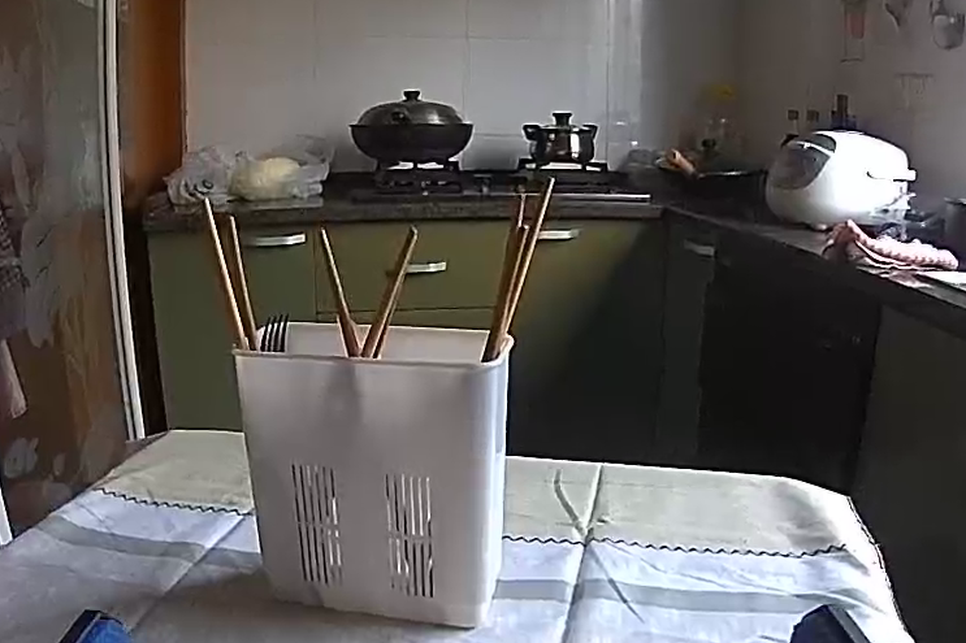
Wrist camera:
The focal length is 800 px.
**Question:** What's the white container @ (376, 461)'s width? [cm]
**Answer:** 14.0 cm

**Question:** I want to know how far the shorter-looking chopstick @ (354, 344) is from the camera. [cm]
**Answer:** 42.9 cm

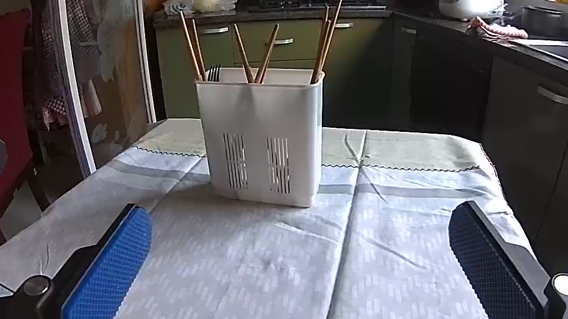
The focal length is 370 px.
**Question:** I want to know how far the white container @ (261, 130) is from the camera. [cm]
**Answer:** 40.7 cm

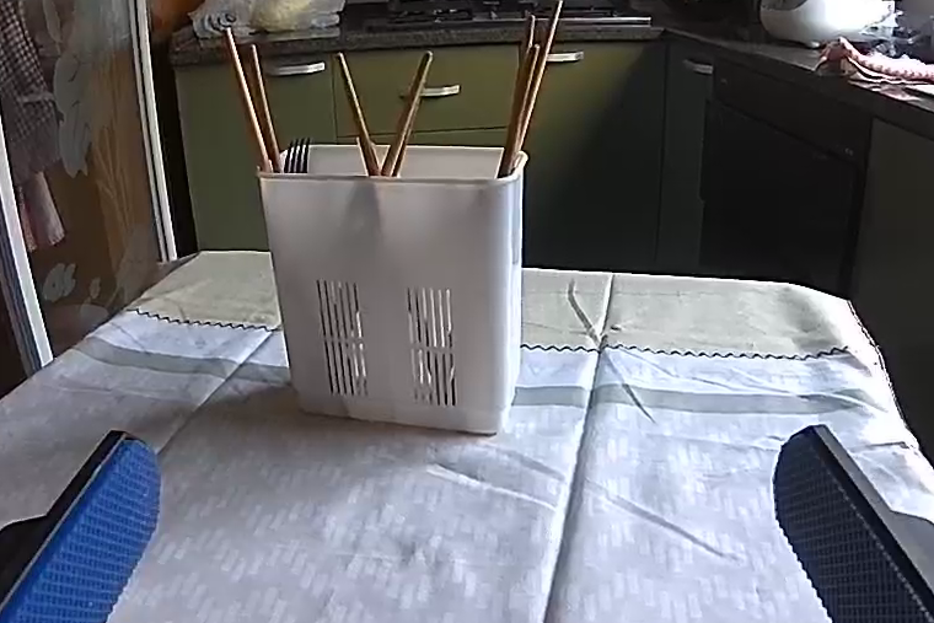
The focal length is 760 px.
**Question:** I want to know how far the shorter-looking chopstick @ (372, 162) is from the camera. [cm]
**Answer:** 42.1 cm

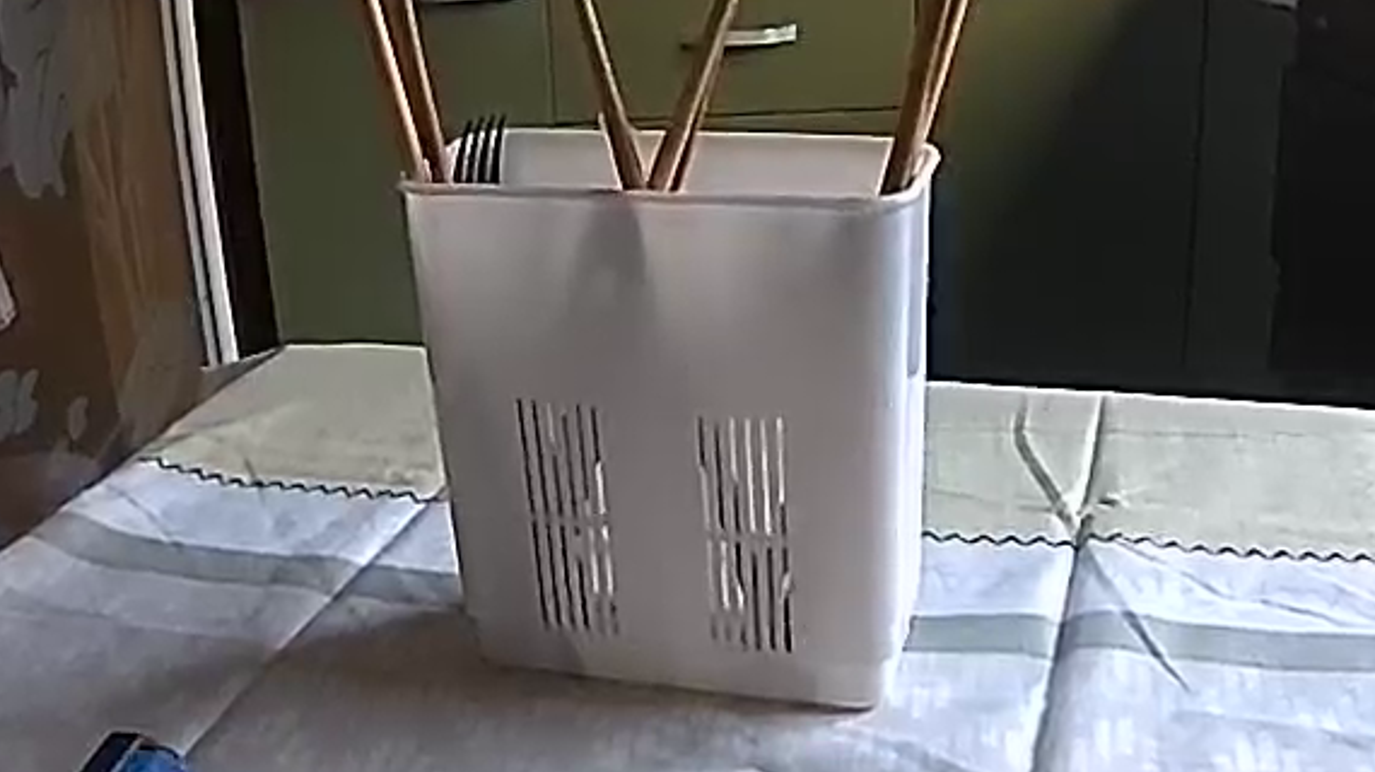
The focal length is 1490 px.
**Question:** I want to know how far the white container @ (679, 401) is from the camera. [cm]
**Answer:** 40.1 cm

